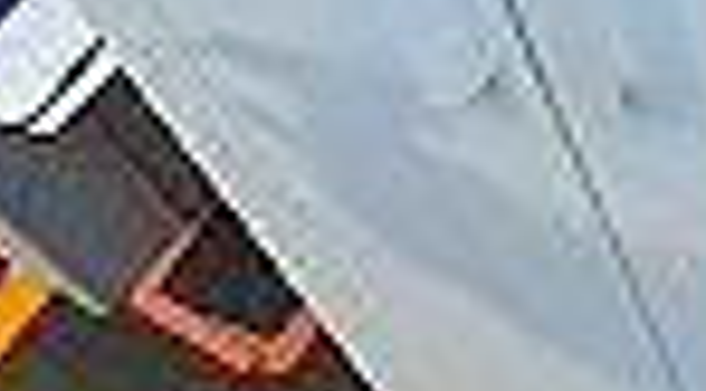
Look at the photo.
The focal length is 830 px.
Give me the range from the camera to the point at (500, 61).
382 millimetres.
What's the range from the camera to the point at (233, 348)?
1540 millimetres.
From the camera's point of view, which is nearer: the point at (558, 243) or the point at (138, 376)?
The point at (558, 243).
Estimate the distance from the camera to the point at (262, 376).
1516 millimetres.
